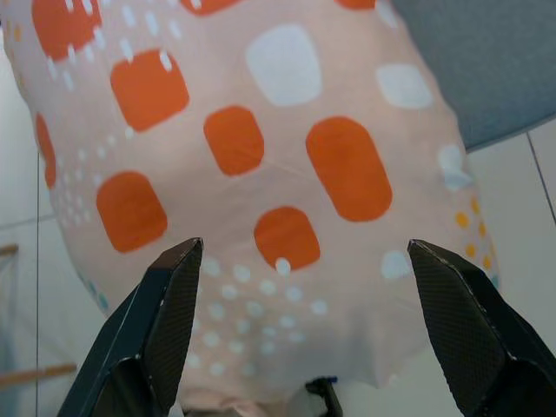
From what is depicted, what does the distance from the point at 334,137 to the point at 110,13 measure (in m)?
0.180

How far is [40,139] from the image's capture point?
0.277 metres

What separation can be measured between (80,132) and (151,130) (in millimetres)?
61

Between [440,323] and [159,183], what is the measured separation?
0.657ft

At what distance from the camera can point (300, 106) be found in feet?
0.749

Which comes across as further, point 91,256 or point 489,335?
point 91,256

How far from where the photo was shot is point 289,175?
0.230m

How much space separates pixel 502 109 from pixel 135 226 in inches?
13.63

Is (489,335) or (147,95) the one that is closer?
(489,335)

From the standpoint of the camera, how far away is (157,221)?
0.248 m

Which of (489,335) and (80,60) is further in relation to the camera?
(80,60)

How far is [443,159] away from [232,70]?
0.152 meters

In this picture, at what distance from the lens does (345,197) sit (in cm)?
22.8

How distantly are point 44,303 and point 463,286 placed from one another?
1013 mm

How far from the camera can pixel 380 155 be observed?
22.8cm

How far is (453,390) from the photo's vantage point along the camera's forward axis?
0.284ft

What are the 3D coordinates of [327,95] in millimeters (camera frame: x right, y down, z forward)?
(31, -70, 228)

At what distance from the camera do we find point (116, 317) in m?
0.072

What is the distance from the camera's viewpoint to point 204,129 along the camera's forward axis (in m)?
0.234

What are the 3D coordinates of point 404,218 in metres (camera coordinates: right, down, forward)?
(0.081, 0.010, 0.229)

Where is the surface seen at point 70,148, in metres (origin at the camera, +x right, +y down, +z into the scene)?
(-0.157, -0.041, 0.262)
